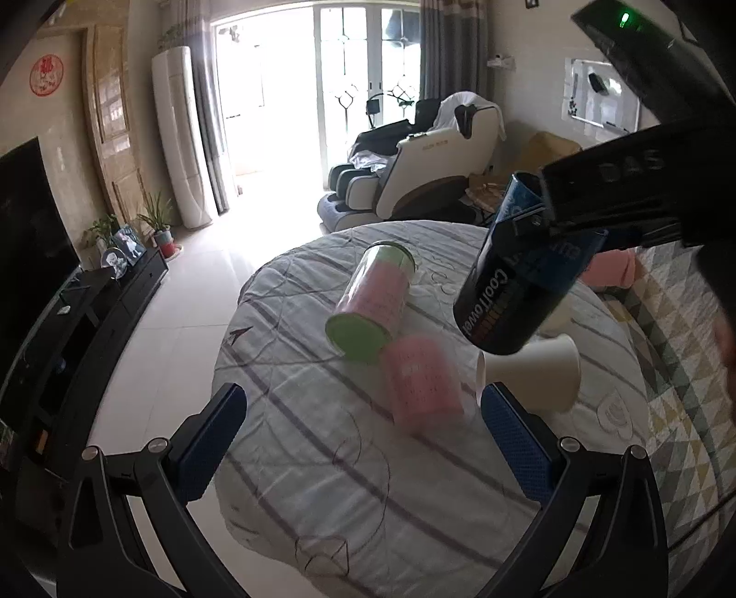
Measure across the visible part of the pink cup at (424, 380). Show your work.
True span: about 5.7 cm
Edge pixels: (387, 389), (457, 373)
Span in pixels = sqrt((457 - 387)^2 + (389 - 373)^2) = 72 px
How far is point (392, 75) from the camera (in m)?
2.054
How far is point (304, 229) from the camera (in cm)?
206.1
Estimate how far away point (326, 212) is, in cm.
194.8
